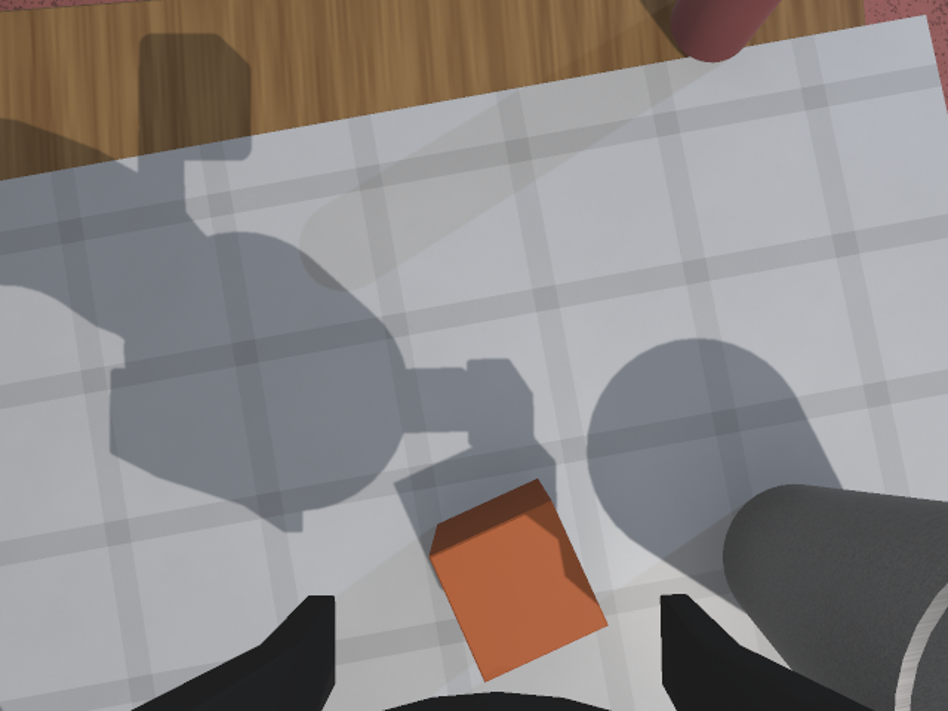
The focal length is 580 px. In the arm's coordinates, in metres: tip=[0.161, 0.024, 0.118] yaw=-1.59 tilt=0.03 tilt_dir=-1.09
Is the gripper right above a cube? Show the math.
Cube: pixel (514, 579)
Spot straight below the gripper: (493, 603)
Offset right in the image ≈ 0.006 m
Offset up in the image ≈ 0.007 m
Image right, in the arm's axes = (cos(yaw), sin(yaw)) = (cos(-1.59), sin(-1.59)) = (-0.019, -1.000)
Image up, in the arm's axes = (-sin(yaw), cos(yaw)) = (1.000, -0.019)
Move = offset right · image right + offset up · image up = 0.006 · (-0.019, -1.000) + 0.007 · (1.000, -0.019) = (0.007, -0.006) m
Goal = tip + move = (0.161, 0.024) + (0.007, -0.006) = (0.168, 0.018) m
Length of the move = √(0.007² + (-0.006)²) = 0.009 m
Lined up (within 0.02 m)? 0.009 < 0.02, so yes
